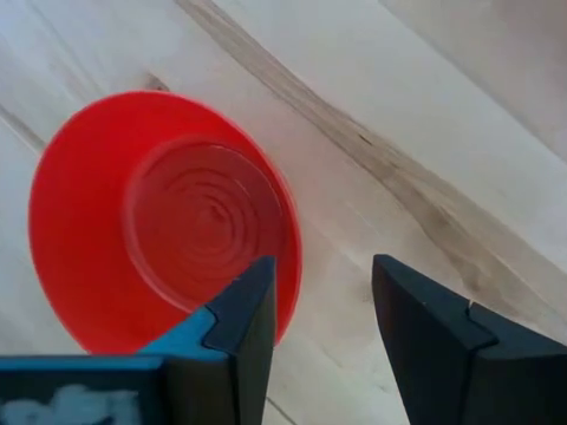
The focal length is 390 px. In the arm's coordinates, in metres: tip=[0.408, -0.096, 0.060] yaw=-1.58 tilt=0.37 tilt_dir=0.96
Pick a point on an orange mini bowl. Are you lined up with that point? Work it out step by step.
Orange mini bowl: at (161, 206)
Going straight down, the gripper lands at: (367, 229)
Gap right in the image ~ -0.103 m
Gap up in the image ~ 0.007 m
Image right, in the arm's axes = (cos(yaw), sin(yaw)) = (cos(-1.58), sin(-1.58)) = (-0.009, -1.000)
Image up, in the arm's axes = (-sin(yaw), cos(yaw)) = (1.000, -0.009)
Move = gap right * image right + gap up * image up = -0.103 * (-0.009, -1.000) + 0.007 * (1.000, -0.009) = (0.008, 0.103) m
New position = tip + move = (0.408, -0.096) + (0.008, 0.103) = (0.416, 0.007) m
Distance to move = sqrt(0.008**2 + 0.103**2) = 0.103 m
Lined up (within 0.02 m)? 0.103 >= 0.02, so no
